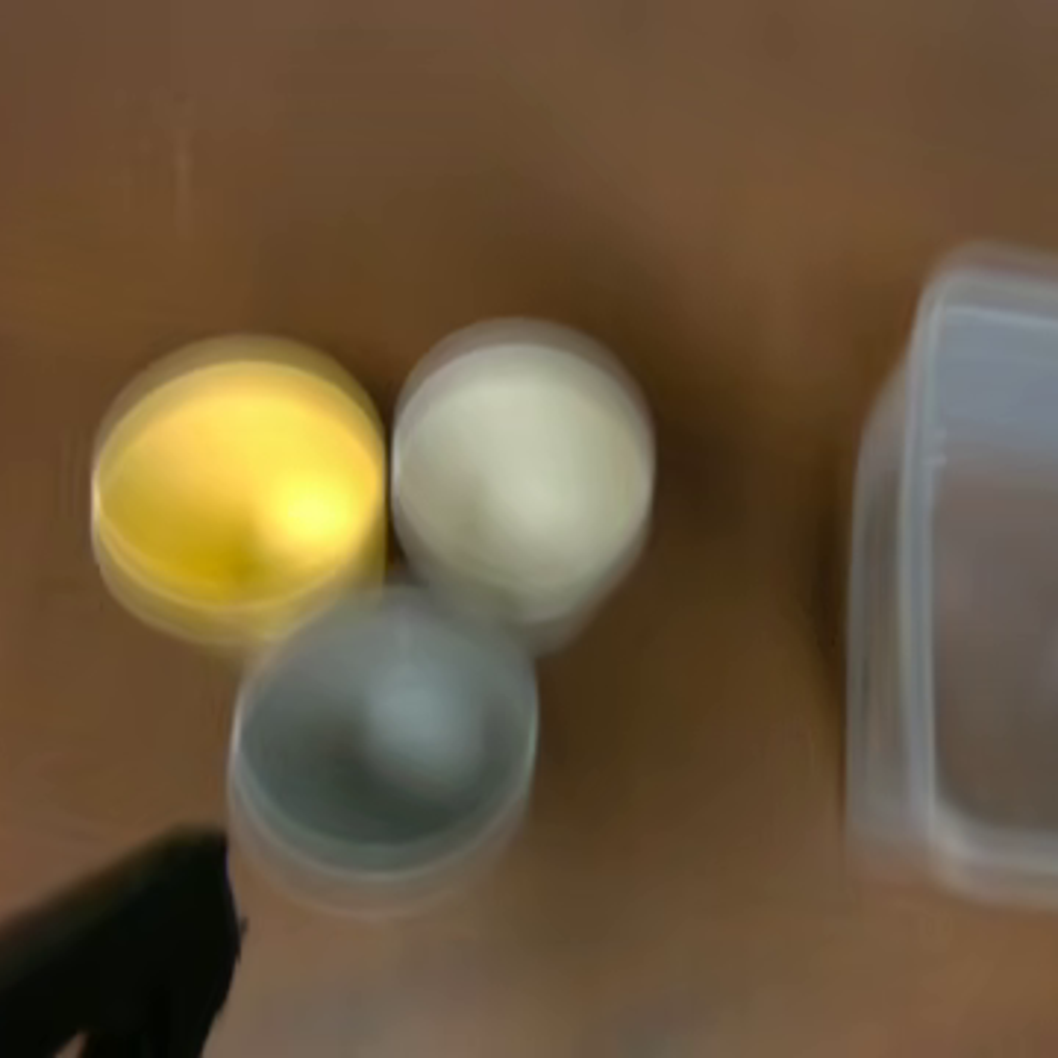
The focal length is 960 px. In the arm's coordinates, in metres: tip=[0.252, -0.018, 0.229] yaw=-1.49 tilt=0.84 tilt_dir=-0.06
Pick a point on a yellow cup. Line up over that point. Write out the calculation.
Yellow cup: pixel (242, 489)
Going straight down, the gripper lands at: (547, 894)
Error right in the picture ≈ -0.113 m
Error up in the picture ≈ 0.127 m
Picture right, in the arm's axes = (cos(yaw), sin(yaw)) = (cos(-1.49), sin(-1.49)) = (0.081, -0.997)
Picture up, in the arm's axes = (-sin(yaw), cos(yaw)) = (0.997, 0.081)
Move = error right × picture right + error up × picture up = -0.113 × (0.081, -0.997) + 0.127 × (0.997, 0.081) = (0.117, 0.123) m
New position = tip + move = (0.252, -0.018) + (0.117, 0.123) = (0.369, 0.105) m
Length of the move = √(0.117² + 0.123²) = 0.170 m
Lined up before the move (within 0.02 m)? 0.170 ≥ 0.02, so no
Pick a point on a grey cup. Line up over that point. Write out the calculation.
Grey cup: pixel (386, 745)
Going straight down, the gripper lands at: (547, 894)
Error right in the picture ≈ -0.058 m
Error up in the picture ≈ 0.047 m
Picture right, in the arm's axes = (cos(yaw), sin(yaw)) = (cos(-1.49), sin(-1.49)) = (0.081, -0.997)
Picture up, in the arm's axes = (-sin(yaw), cos(yaw)) = (0.997, 0.081)
Move = error right × picture right + error up × picture up = -0.058 × (0.081, -0.997) + 0.047 × (0.997, 0.081) = (0.042, 0.062) m
New position = tip + move = (0.252, -0.018) + (0.042, 0.062) = (0.294, 0.044) m
Length of the move = √(0.042² + 0.062²) = 0.075 m
Lined up before the move (within 0.02 m)? 0.075 ≥ 0.02, so no
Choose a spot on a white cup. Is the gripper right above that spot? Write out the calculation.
White cup: pixel (524, 468)
Going straight down, the gripper lands at: (547, 894)
Error right in the picture ≈ -0.018 m
Error up in the picture ≈ 0.121 m
Picture right, in the arm's axes = (cos(yaw), sin(yaw)) = (cos(-1.49), sin(-1.49)) = (0.081, -0.997)
Picture up, in the arm's axes = (-sin(yaw), cos(yaw)) = (0.997, 0.081)
Move = error right × picture right + error up × picture up = -0.018 × (0.081, -0.997) + 0.121 × (0.997, 0.081) = (0.119, 0.028) m
New position = tip + move = (0.252, -0.018) + (0.119, 0.028) = (0.371, 0.010) m
Length of the move = √(0.119² + 0.028²) = 0.122 m
Lined up (within 0.02 m)? 0.122 ≥ 0.02, so no
